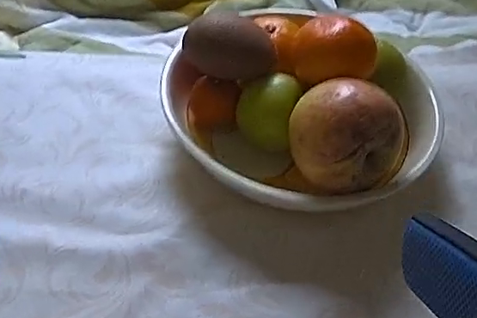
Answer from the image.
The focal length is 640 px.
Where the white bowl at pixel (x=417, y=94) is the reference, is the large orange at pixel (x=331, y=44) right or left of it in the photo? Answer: Left
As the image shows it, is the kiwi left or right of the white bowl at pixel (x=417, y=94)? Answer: Left
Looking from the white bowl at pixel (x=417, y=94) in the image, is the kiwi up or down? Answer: Up
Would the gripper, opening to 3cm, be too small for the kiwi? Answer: Yes
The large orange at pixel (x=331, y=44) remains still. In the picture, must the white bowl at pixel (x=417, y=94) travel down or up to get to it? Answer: Up
